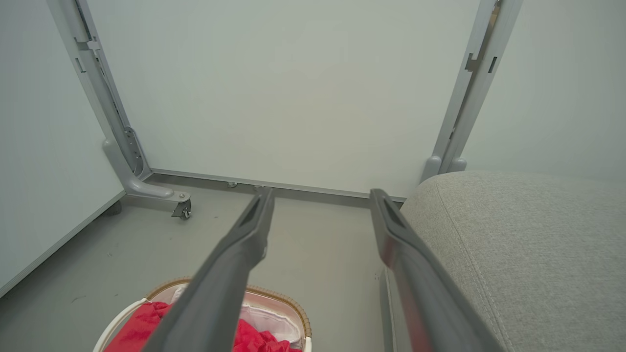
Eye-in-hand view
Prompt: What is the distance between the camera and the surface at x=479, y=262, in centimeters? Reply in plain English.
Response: Along the camera's viewing axis, the surface at x=479, y=262 is 27 centimeters out.

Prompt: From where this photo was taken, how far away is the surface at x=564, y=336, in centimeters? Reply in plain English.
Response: The z-distance from the camera to the surface at x=564, y=336 is 19 centimeters.

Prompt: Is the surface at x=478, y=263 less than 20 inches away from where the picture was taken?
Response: Yes.

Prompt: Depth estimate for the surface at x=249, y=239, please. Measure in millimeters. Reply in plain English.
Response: The distance from the camera to the surface at x=249, y=239 is 80 millimeters.

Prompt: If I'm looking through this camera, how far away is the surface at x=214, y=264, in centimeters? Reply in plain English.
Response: The depth of the surface at x=214, y=264 is 7 centimeters.

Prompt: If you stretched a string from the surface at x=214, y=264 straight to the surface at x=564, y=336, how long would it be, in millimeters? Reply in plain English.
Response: The distance of the surface at x=214, y=264 from the surface at x=564, y=336 is about 283 millimeters.

